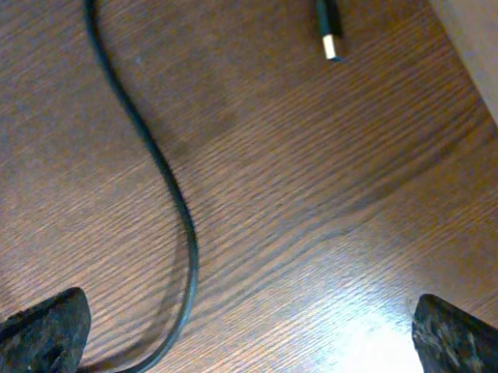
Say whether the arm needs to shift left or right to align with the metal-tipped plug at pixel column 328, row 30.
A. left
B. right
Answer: B
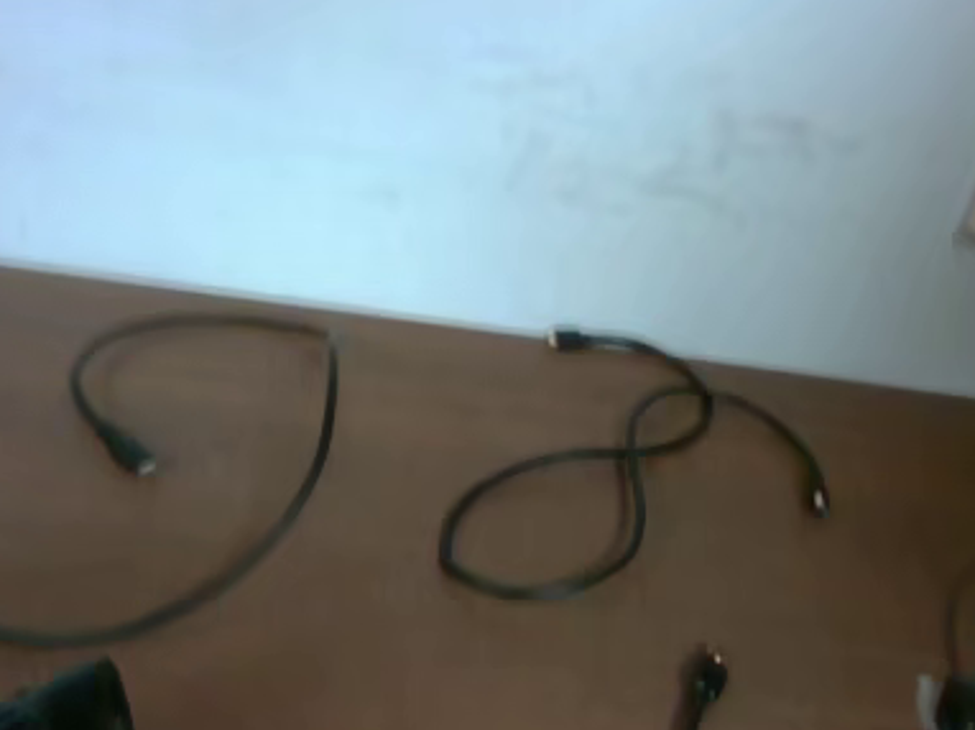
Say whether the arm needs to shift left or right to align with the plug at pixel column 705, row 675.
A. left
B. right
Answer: B
